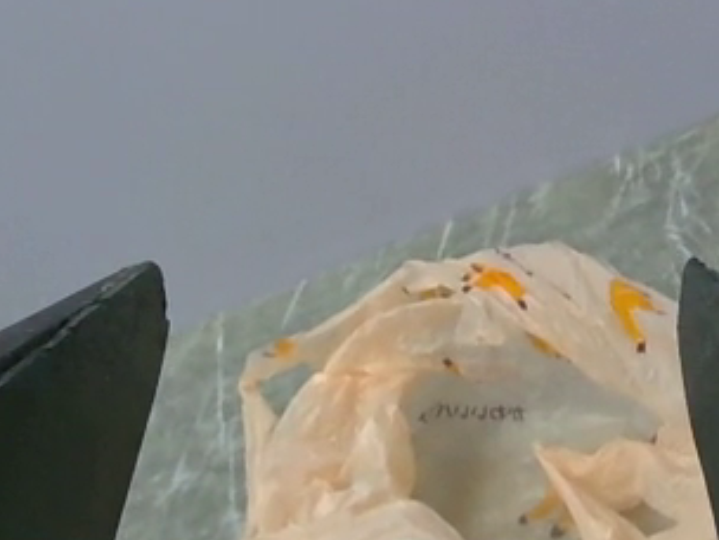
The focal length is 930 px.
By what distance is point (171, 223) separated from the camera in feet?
2.844

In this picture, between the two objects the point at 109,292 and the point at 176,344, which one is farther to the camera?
the point at 176,344

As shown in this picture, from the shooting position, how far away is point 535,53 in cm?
75.5

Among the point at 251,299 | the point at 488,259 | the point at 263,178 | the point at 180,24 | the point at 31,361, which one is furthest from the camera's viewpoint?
the point at 251,299

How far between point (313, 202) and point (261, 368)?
23.1cm

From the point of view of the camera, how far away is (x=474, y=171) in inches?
32.53

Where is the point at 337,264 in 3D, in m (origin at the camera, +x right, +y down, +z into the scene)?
(-0.020, -0.007, 0.884)

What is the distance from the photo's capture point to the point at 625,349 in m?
0.471

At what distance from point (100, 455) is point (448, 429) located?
0.554m

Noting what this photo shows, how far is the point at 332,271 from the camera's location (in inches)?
34.71

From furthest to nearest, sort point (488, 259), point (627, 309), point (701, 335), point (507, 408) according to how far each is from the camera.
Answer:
point (507, 408)
point (488, 259)
point (627, 309)
point (701, 335)

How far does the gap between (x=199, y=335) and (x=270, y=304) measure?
3.01 inches

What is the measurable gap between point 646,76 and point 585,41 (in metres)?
0.065

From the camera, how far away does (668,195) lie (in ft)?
2.406

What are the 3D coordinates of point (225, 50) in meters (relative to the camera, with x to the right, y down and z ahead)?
(-0.109, -0.179, 0.760)

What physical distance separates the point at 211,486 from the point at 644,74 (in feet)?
1.586

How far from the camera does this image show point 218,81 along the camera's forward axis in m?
0.778

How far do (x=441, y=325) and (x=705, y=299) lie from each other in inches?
17.52

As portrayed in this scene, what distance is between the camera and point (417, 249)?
0.841m

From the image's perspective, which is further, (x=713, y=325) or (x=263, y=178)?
(x=263, y=178)

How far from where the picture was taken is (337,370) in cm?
60.8

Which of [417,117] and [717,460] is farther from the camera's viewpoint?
[417,117]

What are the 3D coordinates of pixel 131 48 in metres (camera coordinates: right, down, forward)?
(-0.185, -0.180, 0.761)
